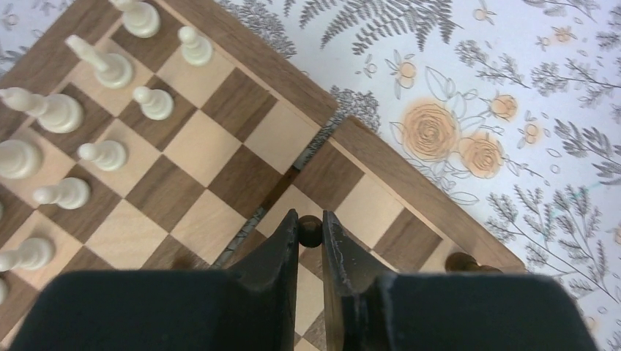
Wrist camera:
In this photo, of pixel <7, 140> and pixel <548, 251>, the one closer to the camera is pixel <7, 140>.
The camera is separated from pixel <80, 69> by 6 inches.
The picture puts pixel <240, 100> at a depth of 7 inches.
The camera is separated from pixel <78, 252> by 6 inches.
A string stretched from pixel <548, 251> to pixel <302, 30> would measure 9 inches.
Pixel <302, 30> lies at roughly 8 inches from the camera.
